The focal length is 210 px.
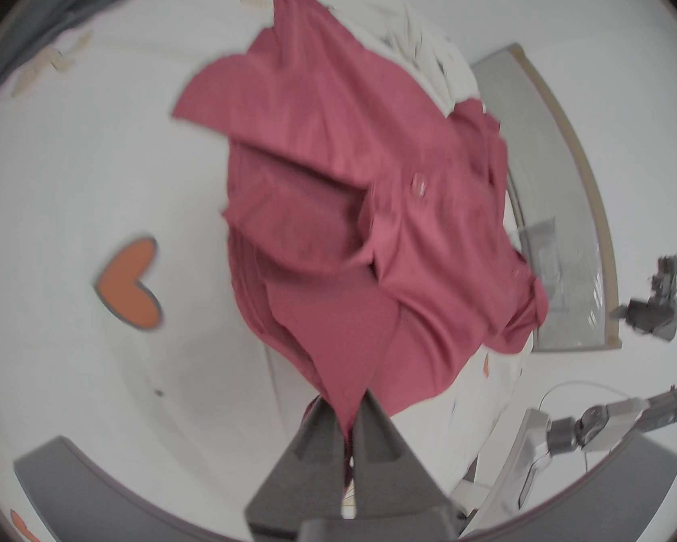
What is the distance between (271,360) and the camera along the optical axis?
0.353 ft

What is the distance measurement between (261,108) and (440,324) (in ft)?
0.61

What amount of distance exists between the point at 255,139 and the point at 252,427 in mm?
161

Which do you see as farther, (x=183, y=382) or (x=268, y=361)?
(x=268, y=361)

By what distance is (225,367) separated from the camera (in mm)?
93

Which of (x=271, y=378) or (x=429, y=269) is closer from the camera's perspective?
(x=271, y=378)

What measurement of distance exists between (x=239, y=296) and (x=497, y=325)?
226mm

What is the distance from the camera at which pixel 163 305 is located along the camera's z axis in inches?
3.19

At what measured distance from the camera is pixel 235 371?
0.10 m

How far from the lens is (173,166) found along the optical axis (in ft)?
0.29

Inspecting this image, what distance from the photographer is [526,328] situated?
25.1cm

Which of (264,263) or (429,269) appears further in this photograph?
(429,269)

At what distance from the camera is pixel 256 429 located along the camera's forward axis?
0.308 ft

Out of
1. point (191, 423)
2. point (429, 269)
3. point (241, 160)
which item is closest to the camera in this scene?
point (191, 423)

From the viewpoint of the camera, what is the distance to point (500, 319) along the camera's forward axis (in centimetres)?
17.4

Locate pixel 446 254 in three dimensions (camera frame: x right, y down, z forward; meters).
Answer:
(0.078, -0.012, 0.140)

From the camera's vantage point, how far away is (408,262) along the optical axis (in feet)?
0.46

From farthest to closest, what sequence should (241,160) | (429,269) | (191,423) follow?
(429,269), (241,160), (191,423)

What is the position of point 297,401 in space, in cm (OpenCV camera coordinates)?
(-2.5, 7.7, 11.1)

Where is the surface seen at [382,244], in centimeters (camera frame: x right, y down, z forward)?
(2.8, -1.7, 13.1)

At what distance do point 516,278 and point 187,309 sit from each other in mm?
383

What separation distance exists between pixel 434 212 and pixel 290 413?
0.16 m

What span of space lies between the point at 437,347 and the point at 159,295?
0.576ft
